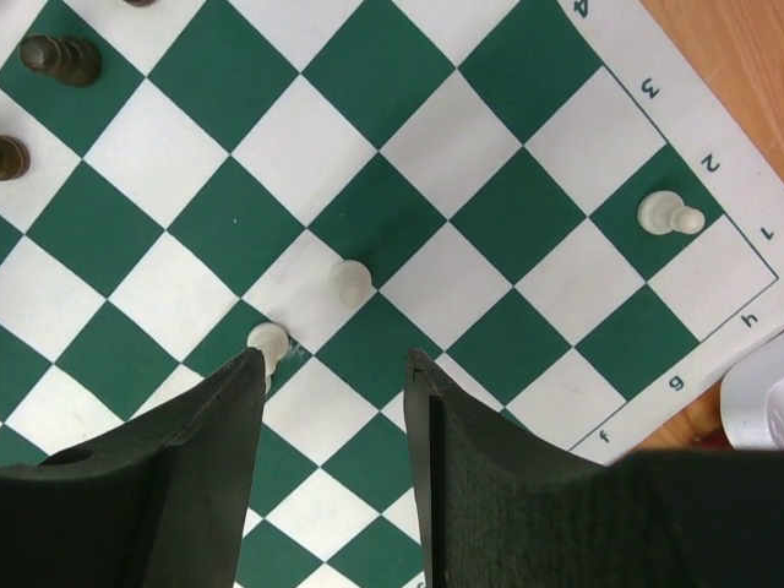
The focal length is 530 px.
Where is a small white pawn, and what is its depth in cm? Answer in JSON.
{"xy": [667, 214], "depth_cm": 18.6}
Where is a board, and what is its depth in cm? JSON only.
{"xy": [440, 140], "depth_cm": 18.5}
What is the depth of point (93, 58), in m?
0.170
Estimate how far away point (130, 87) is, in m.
0.178
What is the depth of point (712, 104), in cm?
18.3
